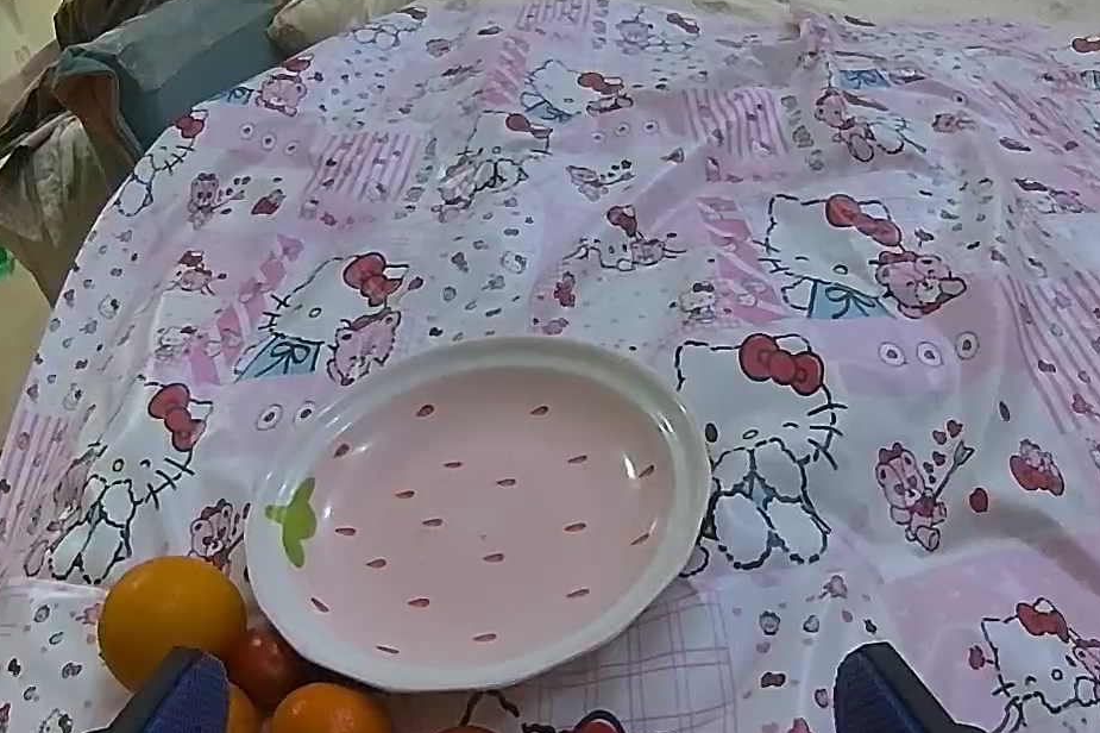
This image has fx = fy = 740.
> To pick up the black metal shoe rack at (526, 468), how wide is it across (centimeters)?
Black metal shoe rack not visible
> Give a pixel on the pink strawberry-print plate, and its distance along the optical axis in centimeters.
(683, 521), 27.6cm
